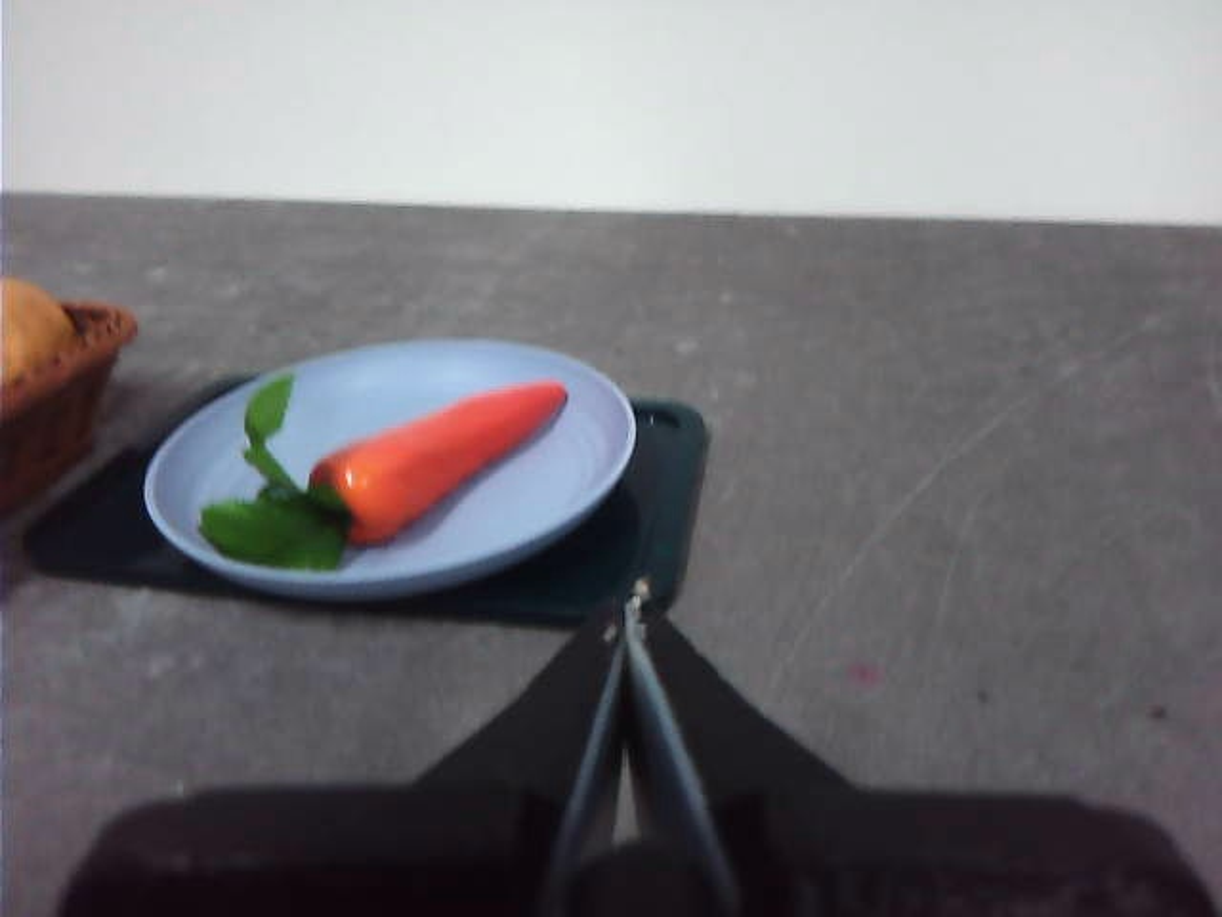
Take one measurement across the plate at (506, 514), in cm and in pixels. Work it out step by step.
Real size ≈ 18.8 cm
Edge pixels: (152, 516), (634, 424)
Size in the image = √((634 − 152)² + (516 − 424)²) = 491 px
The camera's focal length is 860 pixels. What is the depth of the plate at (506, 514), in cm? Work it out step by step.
Depth = focal length × real size ÷ size in the image = 860 × 18.8 ÷ 491 = 32.9 cm
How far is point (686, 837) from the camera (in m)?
0.09
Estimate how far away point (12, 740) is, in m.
0.27
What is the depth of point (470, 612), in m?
0.32
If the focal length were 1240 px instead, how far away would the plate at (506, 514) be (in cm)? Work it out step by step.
Depth = focal length × real size ÷ size in the image = 1240 × 18.8 ÷ 491 = 47.5 cm
